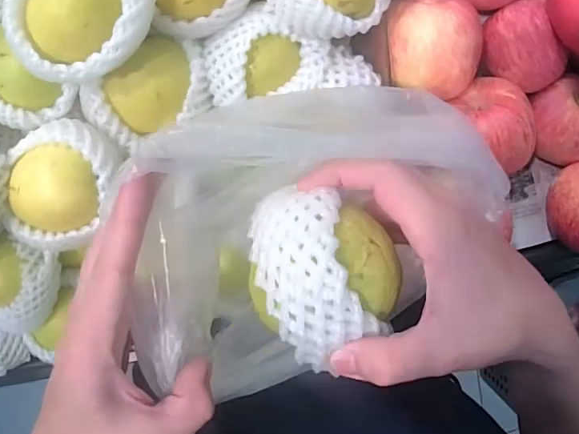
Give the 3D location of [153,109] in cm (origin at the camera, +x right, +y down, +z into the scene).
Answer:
(-9.0, -7.1, 31.2)

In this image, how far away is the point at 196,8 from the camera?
28.7 centimetres

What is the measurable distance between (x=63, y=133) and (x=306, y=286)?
19.4cm

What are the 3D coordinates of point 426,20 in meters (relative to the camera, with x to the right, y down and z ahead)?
(0.095, -0.144, 0.328)

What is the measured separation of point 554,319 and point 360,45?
0.276 meters

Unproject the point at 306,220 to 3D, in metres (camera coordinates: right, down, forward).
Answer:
(0.007, 0.002, 0.218)

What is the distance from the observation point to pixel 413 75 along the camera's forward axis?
0.349m

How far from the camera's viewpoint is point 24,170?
0.292 meters

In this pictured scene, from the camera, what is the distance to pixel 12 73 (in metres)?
0.286

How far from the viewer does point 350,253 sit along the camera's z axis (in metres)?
0.214

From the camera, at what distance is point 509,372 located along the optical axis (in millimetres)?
272

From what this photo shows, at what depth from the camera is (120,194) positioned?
0.621ft

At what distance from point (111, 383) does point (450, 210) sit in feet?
0.556

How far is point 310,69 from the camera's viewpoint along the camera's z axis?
333mm

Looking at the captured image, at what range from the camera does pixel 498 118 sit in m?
0.349
